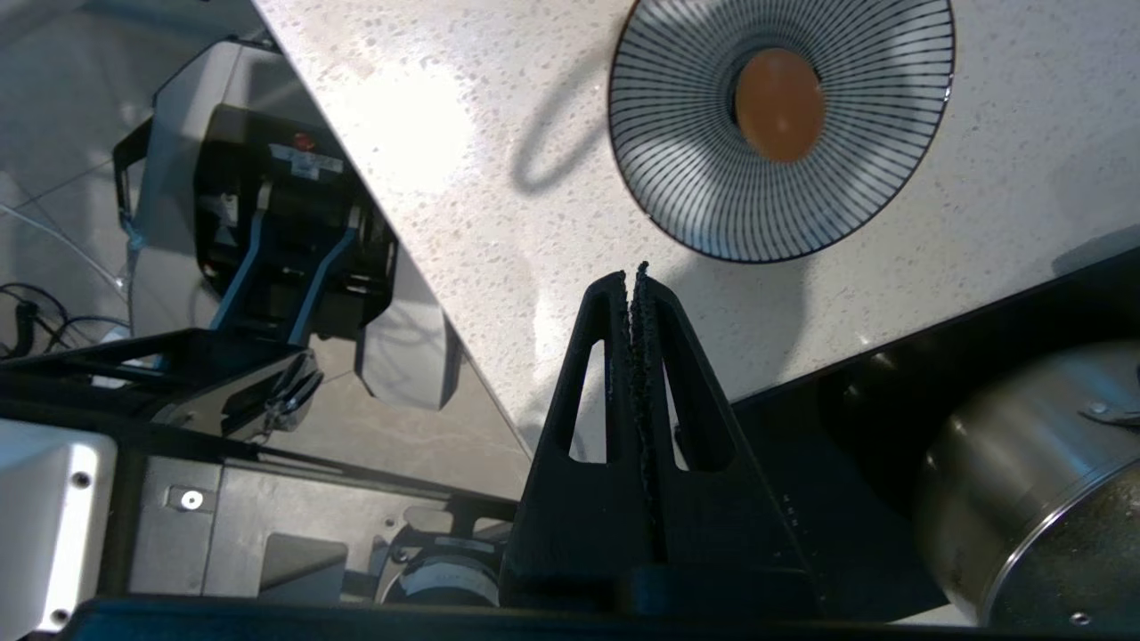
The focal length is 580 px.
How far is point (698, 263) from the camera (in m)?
0.377
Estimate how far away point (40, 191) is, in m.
1.210
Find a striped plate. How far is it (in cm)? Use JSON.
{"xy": [704, 178], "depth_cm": 33.6}
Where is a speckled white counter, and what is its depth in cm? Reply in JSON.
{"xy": [463, 152], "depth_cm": 33.9}
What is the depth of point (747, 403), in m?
0.427
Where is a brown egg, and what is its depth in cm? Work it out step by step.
Location: (779, 104)
Endpoints: (779, 48), (779, 162)
Span in the image = 162 - 48 = 114 px
Real span ≈ 5.6 cm
Depth = focal length × real span / span in the image = 580 × 5.6 / 114 = 28.5 cm
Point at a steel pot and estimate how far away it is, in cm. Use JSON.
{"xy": [1033, 499], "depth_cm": 33.5}
